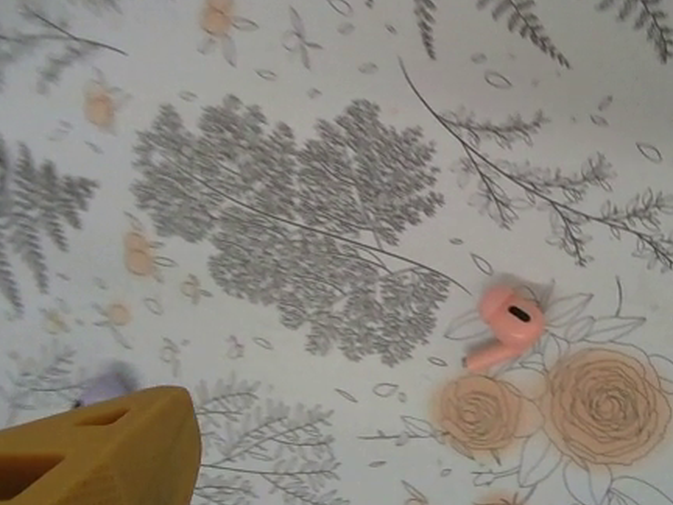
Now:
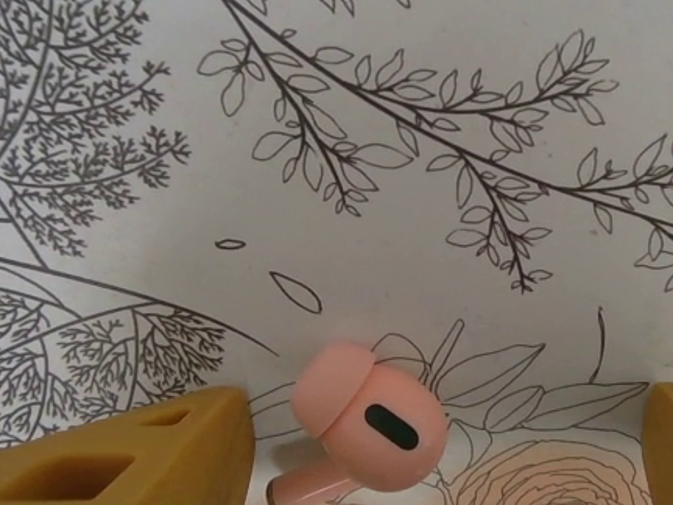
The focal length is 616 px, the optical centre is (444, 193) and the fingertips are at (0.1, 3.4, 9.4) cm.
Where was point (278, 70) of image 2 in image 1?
[481, 170]
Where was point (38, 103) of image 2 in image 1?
[391, 183]
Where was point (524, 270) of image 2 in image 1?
[581, 256]
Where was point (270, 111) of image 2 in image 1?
[476, 185]
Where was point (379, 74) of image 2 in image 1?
[519, 170]
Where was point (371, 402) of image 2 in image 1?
[511, 305]
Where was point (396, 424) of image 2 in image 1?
[521, 312]
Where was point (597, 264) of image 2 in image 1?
[614, 254]
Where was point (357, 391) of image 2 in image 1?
[504, 301]
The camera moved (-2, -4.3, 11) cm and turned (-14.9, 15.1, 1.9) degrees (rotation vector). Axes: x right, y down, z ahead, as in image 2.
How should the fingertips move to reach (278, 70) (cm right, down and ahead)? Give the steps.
Match in image 1: (481, 170)
Lens distortion: small
Without the rotation = (481, 170) rotated by (14.9, -15.1, -1.9) degrees = (310, 3)
Shift in y = 3 - 70 = -67 px
Pixels from centre = 3 - 193 = -190 px
Depth = (focal length * move down - pixels from centre * move ahead) / shift = (616 * (-4.3) - (-190) * 11) / (-67) = (-2648.8 - (-2090)) / (-67) = -558.8 / (-67) = 8.3 cm
Right of the camera = (x - centre x) * depth / focal length = (278 - 444) * 8.3 / 616 = -2.2 cm
Down from the camera = (y - centre y) * depth / focal length = (70 - 193) * 8.3 / 616 = -1.7 cm
Offset = (right, down, depth) - fingertips = (-2.2, -1.7, 8.3) - (0.1, 3.4, 9.4) = (-2.3, -5.1, -1.1) cm
If I closed now, would that point be between the fingertips? no
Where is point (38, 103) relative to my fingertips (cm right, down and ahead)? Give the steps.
Match in image 1: (391, 183)
Lens distortion: small
Without the rotation = (391, 183) rotated by (14.9, -15.1, -1.9) degrees = (210, 16)
Shift in x = 210 - 38 = 172 px
Pixels from centre = 210 - 444 = -234 px
Depth = (focal length * move right - pixels from centre * move ahead) / shift = (616 * (-2) - (-234) * 11) / 172 = (-1232 - (-2574)) / 172 = 1342 / 172 = 7.8 cm
Right of the camera = (x - centre x) * depth / focal length = (38 - 444) * 7.8 / 616 = -5.1 cm
Down from the camera = (y - centre y) * depth / focal length = (103 - 193) * 7.8 / 616 = -1.1 cm
Offset = (right, down, depth) - fingertips = (-5.1, -1.1, 7.8) - (0.1, 3.4, 9.4) = (-5.2, -4.5, -1.6) cm
If I closed now, would that point be between the fingertips? no
